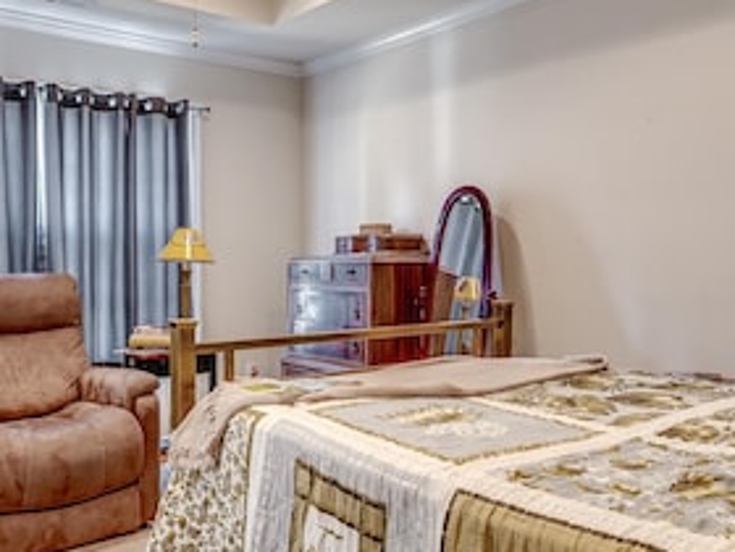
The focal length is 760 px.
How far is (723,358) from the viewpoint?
10.1ft

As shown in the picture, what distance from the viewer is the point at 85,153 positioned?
4.12 metres

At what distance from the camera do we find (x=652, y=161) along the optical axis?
327 centimetres

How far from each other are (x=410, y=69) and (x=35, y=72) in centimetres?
209

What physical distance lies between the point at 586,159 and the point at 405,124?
123cm

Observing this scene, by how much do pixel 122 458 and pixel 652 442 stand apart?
2232mm

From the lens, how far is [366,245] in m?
4.09

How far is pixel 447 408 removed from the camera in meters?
1.96

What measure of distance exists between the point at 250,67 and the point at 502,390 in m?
3.37

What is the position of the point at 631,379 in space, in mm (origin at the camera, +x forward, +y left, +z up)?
(2471, -835, -323)

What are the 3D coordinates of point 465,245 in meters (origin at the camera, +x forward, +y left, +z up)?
(3.96, -0.51, 0.17)

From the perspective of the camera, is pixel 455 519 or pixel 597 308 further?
pixel 597 308

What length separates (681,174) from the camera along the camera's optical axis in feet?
10.4

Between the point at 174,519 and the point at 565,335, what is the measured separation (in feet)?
7.11

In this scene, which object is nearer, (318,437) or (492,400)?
(318,437)

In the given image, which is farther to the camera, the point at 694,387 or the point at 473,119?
the point at 473,119

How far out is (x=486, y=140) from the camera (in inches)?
155

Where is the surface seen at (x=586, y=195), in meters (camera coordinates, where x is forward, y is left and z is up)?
(3.52, -1.00, 0.38)

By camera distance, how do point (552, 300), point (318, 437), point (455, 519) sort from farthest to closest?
point (552, 300)
point (318, 437)
point (455, 519)

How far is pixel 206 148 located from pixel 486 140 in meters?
1.80

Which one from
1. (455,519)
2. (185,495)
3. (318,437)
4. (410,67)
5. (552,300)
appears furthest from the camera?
(410,67)

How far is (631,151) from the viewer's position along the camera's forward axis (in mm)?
3349

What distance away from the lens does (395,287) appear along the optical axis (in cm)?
393
